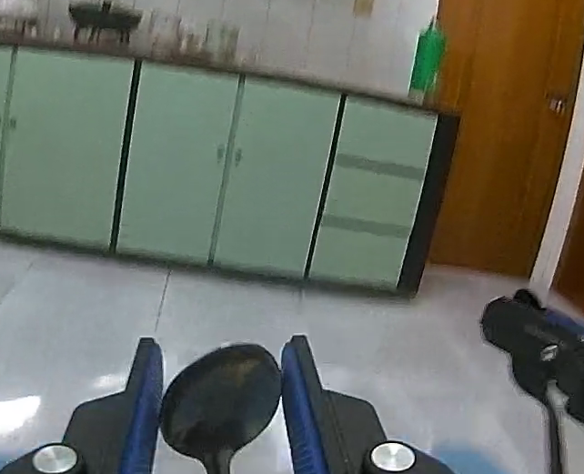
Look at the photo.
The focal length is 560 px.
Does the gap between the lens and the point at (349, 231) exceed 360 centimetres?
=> no
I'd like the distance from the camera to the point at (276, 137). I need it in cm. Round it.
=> 191 centimetres
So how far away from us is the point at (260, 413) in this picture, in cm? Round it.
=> 13 centimetres
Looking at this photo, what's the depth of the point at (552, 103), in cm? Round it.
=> 253 centimetres
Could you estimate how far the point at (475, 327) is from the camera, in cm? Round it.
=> 207 centimetres
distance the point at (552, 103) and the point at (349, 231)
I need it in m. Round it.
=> 1.36 metres
